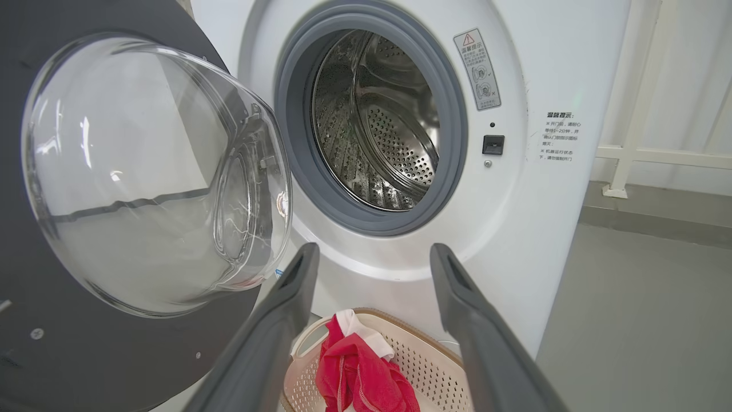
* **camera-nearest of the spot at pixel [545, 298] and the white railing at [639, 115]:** The spot at pixel [545, 298].
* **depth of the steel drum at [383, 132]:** 76.0 centimetres.
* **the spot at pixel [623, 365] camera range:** 52.4 centimetres.
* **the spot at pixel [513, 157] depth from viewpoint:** 30.0 centimetres.
